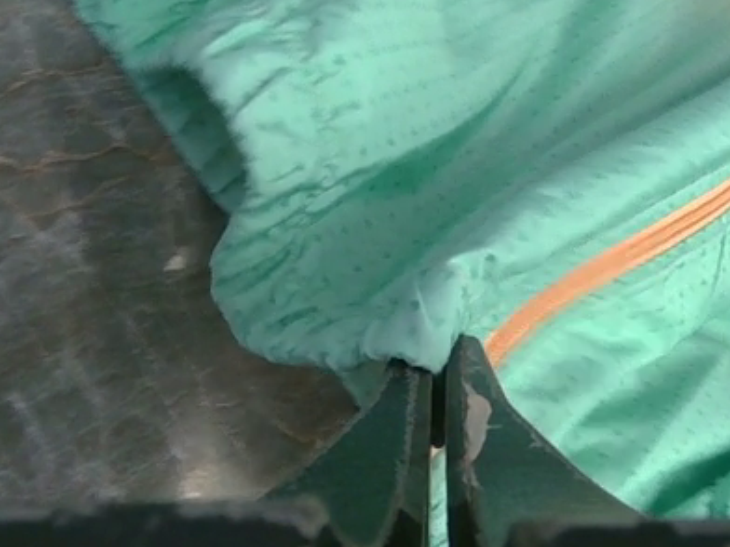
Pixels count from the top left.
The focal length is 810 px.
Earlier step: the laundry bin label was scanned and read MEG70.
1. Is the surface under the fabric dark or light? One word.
Dark
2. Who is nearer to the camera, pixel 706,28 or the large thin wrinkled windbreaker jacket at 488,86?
The large thin wrinkled windbreaker jacket at 488,86.
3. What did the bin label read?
The bin label read MEG70.
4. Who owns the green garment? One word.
Unknown
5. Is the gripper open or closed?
The gripper is closed, pinching the fabric.
